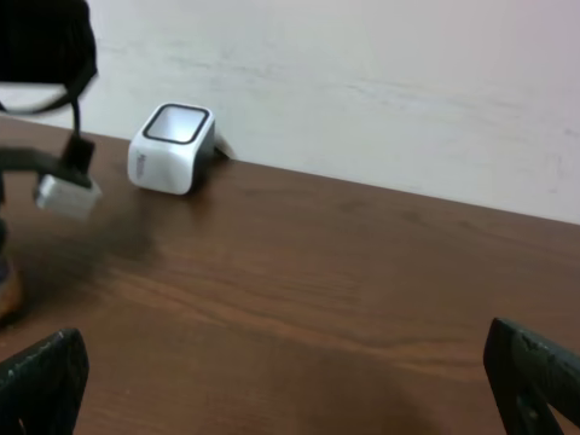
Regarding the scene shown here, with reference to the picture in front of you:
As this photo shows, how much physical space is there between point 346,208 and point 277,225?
0.112 meters

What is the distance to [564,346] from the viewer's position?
1.162 feet

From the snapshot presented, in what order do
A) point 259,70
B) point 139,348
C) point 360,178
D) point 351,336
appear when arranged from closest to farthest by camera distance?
point 139,348, point 351,336, point 259,70, point 360,178

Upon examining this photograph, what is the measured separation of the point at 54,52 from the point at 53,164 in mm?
76

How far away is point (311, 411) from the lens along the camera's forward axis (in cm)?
26.5

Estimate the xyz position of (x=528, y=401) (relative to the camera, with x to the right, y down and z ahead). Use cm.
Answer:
(5.1, 3.9, 8.5)

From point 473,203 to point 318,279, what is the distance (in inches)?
13.20

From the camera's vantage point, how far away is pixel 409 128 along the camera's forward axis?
56.5cm

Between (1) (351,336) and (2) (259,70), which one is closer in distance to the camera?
(1) (351,336)

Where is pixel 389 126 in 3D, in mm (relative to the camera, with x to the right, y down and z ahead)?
(143, -131, 568)

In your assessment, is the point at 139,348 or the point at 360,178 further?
the point at 360,178

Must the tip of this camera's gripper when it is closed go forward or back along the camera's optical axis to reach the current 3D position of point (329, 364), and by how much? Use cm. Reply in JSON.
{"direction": "forward", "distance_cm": 20.8}

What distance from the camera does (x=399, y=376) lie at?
11.86 inches

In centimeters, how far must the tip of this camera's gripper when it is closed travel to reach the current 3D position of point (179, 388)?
20.5

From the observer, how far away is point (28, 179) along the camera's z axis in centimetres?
49.1

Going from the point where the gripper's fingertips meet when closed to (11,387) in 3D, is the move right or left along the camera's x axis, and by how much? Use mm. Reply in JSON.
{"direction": "left", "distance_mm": 47}

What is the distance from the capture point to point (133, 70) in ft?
1.951

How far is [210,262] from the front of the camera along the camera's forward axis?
0.392 meters

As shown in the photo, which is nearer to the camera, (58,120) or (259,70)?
(259,70)

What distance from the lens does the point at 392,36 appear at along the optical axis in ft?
1.688

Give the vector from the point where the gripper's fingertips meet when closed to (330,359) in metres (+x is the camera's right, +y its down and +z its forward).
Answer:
(0.034, 0.076, 0.211)

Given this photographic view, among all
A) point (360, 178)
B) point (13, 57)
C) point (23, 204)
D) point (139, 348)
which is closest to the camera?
point (13, 57)

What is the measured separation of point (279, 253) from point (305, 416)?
7.39 inches

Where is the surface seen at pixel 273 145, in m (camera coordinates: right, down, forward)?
(-0.026, -0.112, 0.611)

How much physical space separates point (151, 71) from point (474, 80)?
462 mm

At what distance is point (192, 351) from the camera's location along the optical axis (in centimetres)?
29.6

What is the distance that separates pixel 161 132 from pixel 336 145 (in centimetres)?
25.4
